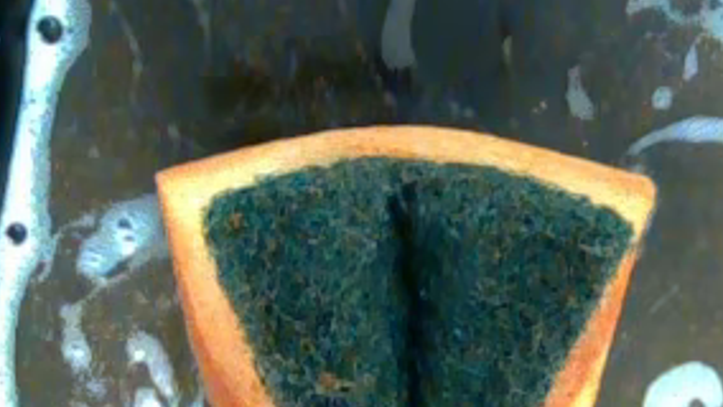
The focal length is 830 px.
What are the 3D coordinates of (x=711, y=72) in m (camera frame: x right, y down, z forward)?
(0.064, -0.024, 0.148)

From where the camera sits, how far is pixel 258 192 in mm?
98

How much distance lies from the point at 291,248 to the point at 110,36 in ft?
0.227

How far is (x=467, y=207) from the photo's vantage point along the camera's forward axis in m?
0.096

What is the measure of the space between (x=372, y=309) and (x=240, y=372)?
17 mm

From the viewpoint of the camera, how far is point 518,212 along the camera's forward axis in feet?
0.315

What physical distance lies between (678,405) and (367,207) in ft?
0.298

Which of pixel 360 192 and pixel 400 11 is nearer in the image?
pixel 360 192

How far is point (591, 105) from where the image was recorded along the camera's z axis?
5.81 inches

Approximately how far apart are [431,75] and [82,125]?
61 mm

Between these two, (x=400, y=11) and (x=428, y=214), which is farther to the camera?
(x=400, y=11)

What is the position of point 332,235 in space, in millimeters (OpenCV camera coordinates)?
(-3, 4, 94)

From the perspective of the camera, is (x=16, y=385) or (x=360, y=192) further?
(x=16, y=385)

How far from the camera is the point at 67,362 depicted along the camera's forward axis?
0.147 meters

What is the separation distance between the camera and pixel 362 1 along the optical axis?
145 millimetres

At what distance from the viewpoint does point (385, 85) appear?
0.479ft

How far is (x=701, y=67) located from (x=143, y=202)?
0.103 meters

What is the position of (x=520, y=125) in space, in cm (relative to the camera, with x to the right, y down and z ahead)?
(2.9, -1.4, 14.7)

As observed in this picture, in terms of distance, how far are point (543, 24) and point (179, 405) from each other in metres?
0.094

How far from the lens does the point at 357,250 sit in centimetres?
9.3

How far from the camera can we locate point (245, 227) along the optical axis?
95 millimetres
